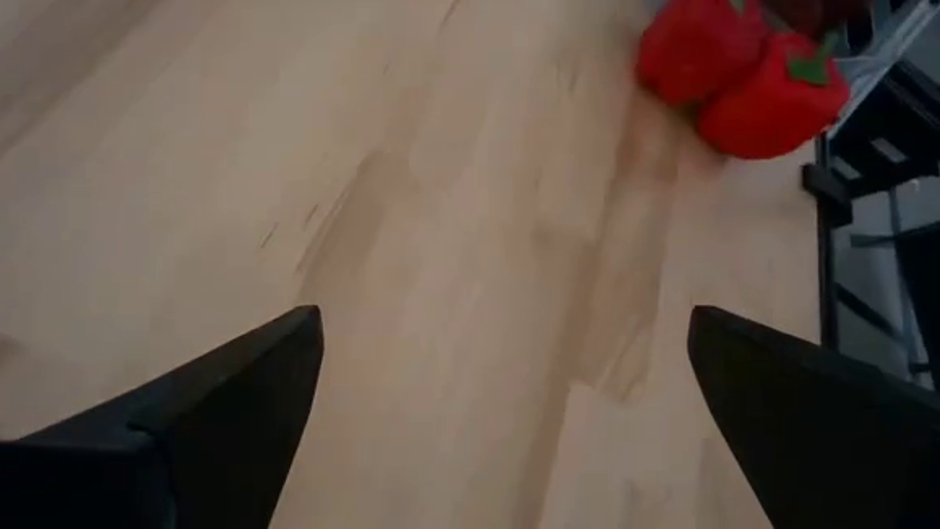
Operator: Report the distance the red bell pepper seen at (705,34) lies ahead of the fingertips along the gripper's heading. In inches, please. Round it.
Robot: The red bell pepper seen at (705,34): 10 in.
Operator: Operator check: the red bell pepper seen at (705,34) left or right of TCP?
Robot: Hmm, right.
